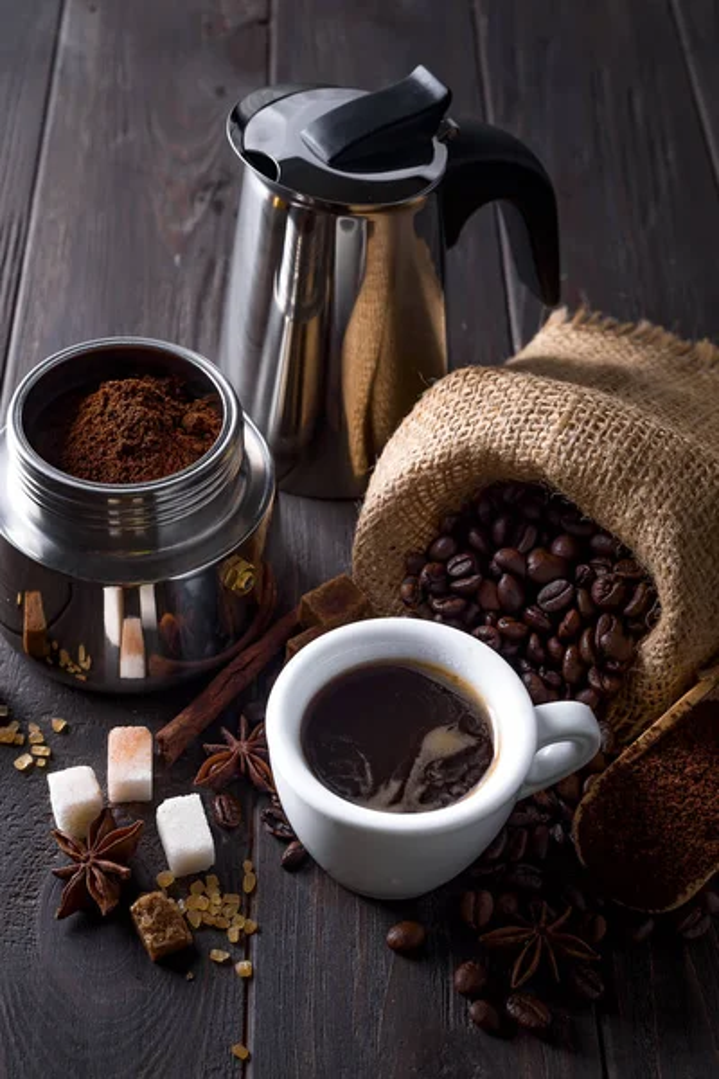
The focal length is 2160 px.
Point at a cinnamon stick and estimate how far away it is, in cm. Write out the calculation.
Pixel: (223, 689)
Edge pixels: (160, 752), (295, 608)
Size in the image = √((295 − 160)² + (752 − 608)²) = 197 px
Physical size ≈ 5.9 cm
Depth = focal length × physical size ÷ size in the image = 2160 × 5.9 ÷ 197 = 64.7 cm
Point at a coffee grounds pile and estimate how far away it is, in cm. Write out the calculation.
Pixel: (135, 430)
Edge pixels: (47, 454), (220, 414)
Size in the image = √((220 − 47)² + (454 − 414)²) = 178 px
Physical size ≈ 5.1 cm
Depth = focal length × physical size ÷ size in the image = 2160 × 5.1 ÷ 178 = 61.9 cm
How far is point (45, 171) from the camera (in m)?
0.799
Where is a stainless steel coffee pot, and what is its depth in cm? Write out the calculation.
Pixel: (358, 261)
Edge pixels: (283, 488), (423, 67)
Size in the image = √((423 − 283)² + (488 − 67)²) = 444 px
Physical size ≈ 13.7 cm
Depth = focal length × physical size ÷ size in the image = 2160 × 13.7 ÷ 444 = 66.6 cm
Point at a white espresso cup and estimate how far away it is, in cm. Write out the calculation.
Pixel: (435, 831)
Edge pixels: (281, 795), (590, 713)
Size in the image = √((590 − 281)² + (795 − 713)²) = 320 px
Physical size ≈ 8.6 cm
Depth = focal length × physical size ÷ size in the image = 2160 × 8.6 ÷ 320 = 58.0 cm
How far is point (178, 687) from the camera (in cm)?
65.0
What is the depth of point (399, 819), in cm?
55.9
